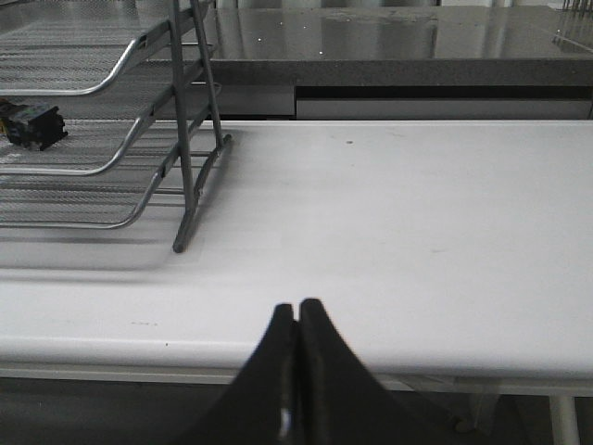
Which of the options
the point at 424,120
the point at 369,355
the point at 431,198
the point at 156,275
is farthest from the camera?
the point at 424,120

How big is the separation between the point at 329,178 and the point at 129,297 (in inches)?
11.18

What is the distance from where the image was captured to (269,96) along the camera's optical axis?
73.2 cm

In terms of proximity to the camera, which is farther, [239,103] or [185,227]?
[239,103]

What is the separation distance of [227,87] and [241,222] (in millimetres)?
322

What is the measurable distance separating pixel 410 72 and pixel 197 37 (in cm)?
33.5

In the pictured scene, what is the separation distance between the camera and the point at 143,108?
0.45 meters

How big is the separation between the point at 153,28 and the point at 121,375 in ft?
0.92

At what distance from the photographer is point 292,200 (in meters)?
0.53

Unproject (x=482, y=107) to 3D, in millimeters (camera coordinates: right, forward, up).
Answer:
(296, 721, 164)

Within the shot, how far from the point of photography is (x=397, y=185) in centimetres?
55.3

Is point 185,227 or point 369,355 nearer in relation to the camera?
point 369,355

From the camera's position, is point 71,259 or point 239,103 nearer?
point 71,259

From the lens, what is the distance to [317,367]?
0.269 feet

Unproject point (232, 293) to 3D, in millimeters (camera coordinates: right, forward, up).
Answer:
(-53, 390, -70)

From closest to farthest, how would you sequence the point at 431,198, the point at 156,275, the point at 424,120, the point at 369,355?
the point at 369,355 → the point at 156,275 → the point at 431,198 → the point at 424,120

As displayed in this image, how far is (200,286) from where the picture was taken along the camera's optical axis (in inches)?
15.70

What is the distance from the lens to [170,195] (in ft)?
1.76

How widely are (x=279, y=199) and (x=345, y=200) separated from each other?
0.249ft

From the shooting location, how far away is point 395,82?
2.308 ft

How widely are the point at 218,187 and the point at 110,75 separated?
224 mm

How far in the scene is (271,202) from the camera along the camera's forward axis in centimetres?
52.2

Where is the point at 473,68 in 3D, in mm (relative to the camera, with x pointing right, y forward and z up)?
(266, 683, 213)
